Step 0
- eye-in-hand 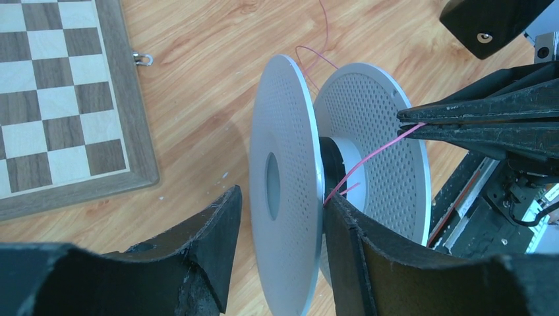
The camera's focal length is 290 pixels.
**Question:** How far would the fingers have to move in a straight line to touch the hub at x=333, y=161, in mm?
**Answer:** 68 mm

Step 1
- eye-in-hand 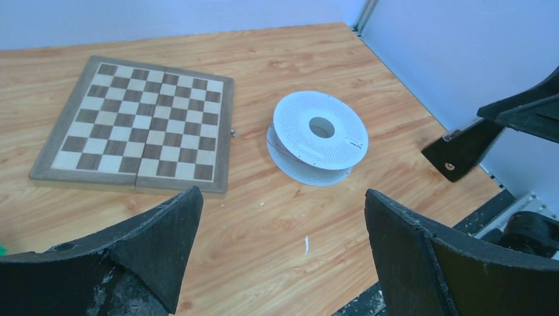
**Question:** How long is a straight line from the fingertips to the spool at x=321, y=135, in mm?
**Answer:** 446 mm

